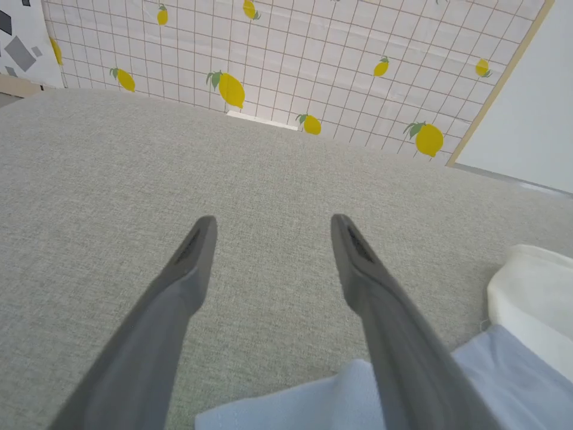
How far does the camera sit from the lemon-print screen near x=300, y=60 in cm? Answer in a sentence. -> The estimated depth of the lemon-print screen near x=300, y=60 from the camera is 77.1 centimeters.
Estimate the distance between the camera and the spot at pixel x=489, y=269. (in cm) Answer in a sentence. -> The range from the camera to the spot at pixel x=489, y=269 is 23.7 centimeters.
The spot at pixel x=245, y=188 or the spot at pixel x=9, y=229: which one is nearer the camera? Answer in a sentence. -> Comparing the spot at pixel x=245, y=188 with the spot at pixel x=9, y=229, the nearer to the camera is the spot at pixel x=9, y=229.
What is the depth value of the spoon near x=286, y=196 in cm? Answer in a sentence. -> I can't tell, because I don't see any spoon.
